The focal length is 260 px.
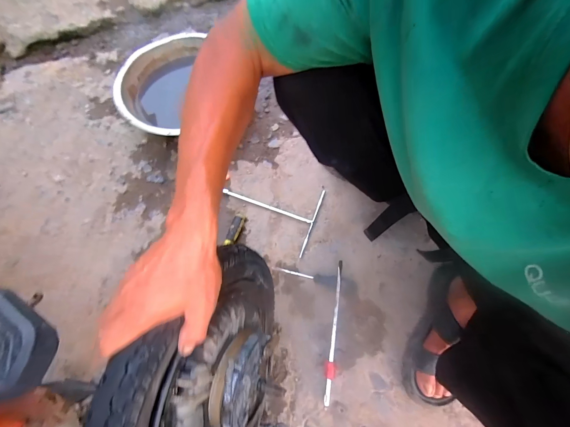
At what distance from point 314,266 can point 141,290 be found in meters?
0.42

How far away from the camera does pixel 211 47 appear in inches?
10.85

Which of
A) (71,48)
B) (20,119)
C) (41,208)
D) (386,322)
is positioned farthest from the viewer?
(71,48)

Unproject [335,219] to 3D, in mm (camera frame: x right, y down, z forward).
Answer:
(129, 14, 666)

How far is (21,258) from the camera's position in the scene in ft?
2.11

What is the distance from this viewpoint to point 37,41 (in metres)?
1.00

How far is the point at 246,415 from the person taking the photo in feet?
1.13

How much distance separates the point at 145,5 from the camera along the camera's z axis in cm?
101.6

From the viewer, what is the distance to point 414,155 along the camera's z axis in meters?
0.26

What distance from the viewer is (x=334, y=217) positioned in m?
0.67

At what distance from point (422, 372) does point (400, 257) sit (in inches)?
9.19

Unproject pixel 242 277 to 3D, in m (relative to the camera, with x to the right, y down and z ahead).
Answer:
(-0.065, 0.097, 0.398)

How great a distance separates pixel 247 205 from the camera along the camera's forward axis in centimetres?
68.0

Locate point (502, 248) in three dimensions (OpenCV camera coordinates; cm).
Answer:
(18.9, 3.0, 22.6)

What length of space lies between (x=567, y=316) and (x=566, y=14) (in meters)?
0.22

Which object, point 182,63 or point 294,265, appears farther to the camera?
point 182,63

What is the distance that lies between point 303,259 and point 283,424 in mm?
325

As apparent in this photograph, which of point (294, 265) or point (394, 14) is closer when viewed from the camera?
point (394, 14)

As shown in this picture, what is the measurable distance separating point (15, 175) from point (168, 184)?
0.45m

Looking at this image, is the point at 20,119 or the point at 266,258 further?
the point at 20,119

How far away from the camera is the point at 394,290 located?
60.1 centimetres

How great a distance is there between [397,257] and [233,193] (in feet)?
1.43

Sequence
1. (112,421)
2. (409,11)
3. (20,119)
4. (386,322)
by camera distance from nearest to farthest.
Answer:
1. (409,11)
2. (112,421)
3. (386,322)
4. (20,119)
